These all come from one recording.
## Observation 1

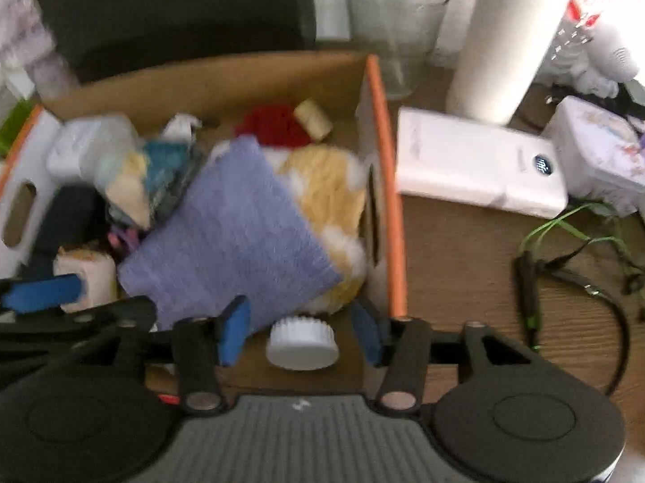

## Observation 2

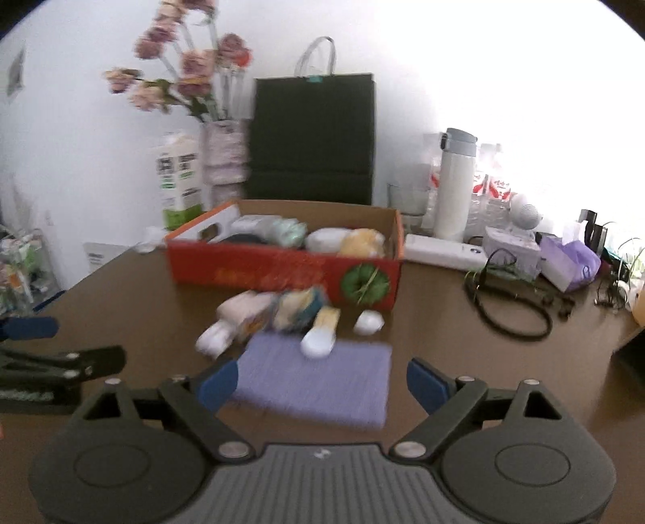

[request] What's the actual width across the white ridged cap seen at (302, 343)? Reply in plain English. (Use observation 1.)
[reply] I'd estimate 38 millimeters.
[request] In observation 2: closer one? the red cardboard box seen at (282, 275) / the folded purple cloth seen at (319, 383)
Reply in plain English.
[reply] That's the folded purple cloth.
